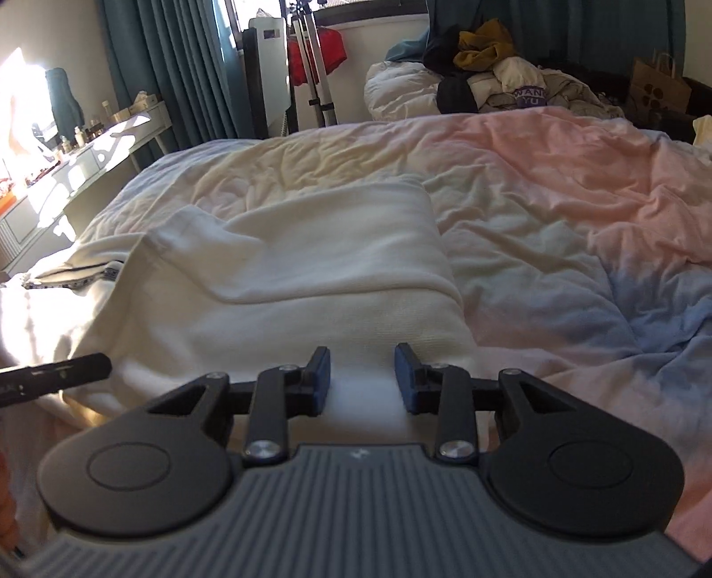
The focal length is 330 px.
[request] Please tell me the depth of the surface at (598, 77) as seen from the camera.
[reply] Close to 98.7cm.
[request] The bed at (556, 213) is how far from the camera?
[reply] The depth is 30.4cm.
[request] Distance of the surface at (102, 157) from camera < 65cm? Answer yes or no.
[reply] No
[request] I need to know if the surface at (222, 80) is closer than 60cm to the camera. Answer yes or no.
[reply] No
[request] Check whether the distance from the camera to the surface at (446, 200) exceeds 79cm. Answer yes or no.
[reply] No
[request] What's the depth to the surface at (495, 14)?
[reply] 96.3cm, roughly.
